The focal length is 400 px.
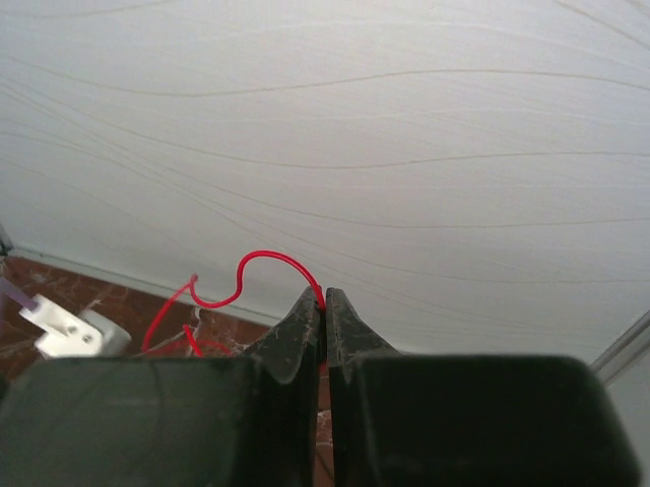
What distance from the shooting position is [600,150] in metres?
0.457

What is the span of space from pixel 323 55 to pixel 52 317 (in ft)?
1.230

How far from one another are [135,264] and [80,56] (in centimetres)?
38.6

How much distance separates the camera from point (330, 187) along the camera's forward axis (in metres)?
0.561

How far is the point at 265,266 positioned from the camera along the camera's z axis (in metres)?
0.693

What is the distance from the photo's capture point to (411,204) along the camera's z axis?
55.2 centimetres

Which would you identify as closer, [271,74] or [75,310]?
[271,74]

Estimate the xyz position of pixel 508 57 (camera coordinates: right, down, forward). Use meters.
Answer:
(0.190, -0.200, 0.417)

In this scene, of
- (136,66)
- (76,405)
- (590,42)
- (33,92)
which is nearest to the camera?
(76,405)

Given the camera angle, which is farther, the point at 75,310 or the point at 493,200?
the point at 75,310

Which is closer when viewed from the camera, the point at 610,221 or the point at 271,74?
the point at 271,74

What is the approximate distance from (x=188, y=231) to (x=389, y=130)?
1.268 ft

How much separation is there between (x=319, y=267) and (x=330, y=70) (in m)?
0.318

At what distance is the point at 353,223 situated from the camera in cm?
59.4

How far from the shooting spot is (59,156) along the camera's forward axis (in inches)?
25.08

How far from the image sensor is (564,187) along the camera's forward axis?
0.494 m

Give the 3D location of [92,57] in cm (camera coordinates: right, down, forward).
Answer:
(-30.6, -24.7, 51.4)

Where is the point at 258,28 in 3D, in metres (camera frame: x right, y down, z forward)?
(-0.079, -0.247, 0.449)

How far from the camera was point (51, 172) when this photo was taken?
0.665 m

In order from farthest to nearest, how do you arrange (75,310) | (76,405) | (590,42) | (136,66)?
1. (75,310)
2. (136,66)
3. (590,42)
4. (76,405)

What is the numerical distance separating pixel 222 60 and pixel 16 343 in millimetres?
571

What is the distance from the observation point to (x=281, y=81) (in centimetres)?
48.0

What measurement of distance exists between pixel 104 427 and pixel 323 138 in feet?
1.664
